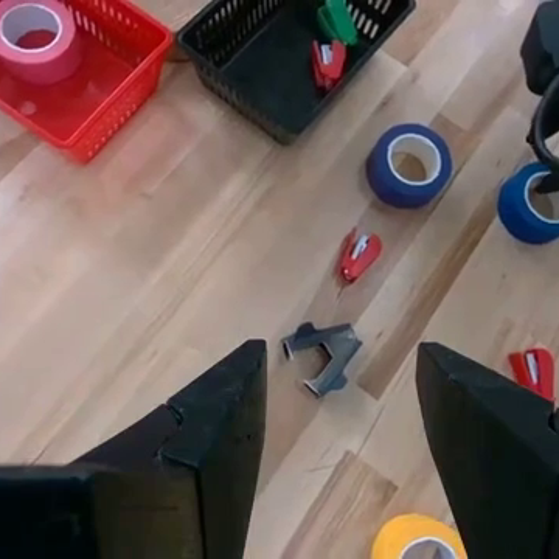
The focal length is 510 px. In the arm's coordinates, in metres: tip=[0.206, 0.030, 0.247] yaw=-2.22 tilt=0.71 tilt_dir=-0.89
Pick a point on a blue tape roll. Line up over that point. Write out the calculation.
Blue tape roll: pixel (412, 138)
Where the gripper would land: (241, 433)
Error right in the image ≈ 0.128 m
Error up in the image ≈ 0.229 m
Image right, in the arm's axes = (cos(yaw), sin(yaw)) = (cos(-2.22), sin(-2.22)) = (-0.605, -0.797)
Image up, in the arm's axes = (-sin(yaw), cos(yaw)) = (0.797, -0.605)
Move = error right × image right + error up × image up = 0.128 × (-0.605, -0.797) + 0.229 × (0.797, -0.605) = (0.105, -0.241) m
Goal = tip + move = (0.206, 0.030) + (0.105, -0.241) = (0.311, -0.211) m
Distance to move = √(0.105² + (-0.241)²) = 0.263 m
Lined up already (within 0.02 m)? 0.263 ≥ 0.02, so no
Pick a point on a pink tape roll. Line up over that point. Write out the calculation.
Pink tape roll: pixel (33, 39)
Where the gripper would land: (241, 433)
Error right in the image ≈ -0.173 m
Error up in the image ≈ 0.291 m
Image right, in the arm's axes = (cos(yaw), sin(yaw)) = (cos(-2.22), sin(-2.22)) = (-0.605, -0.797)
Image up, in the arm's axes = (-sin(yaw), cos(yaw)) = (0.797, -0.605)
Move = error right × image right + error up × image up = -0.173 × (-0.605, -0.797) + 0.291 × (0.797, -0.605) = (0.337, -0.038) m
Goal = tip + move = (0.206, 0.030) + (0.337, -0.038) = (0.543, -0.008) m
Distance to move = √(0.337² + (-0.038)²) = 0.339 m
Lined up already (within 0.02 m)? 0.339 ≥ 0.02, so no
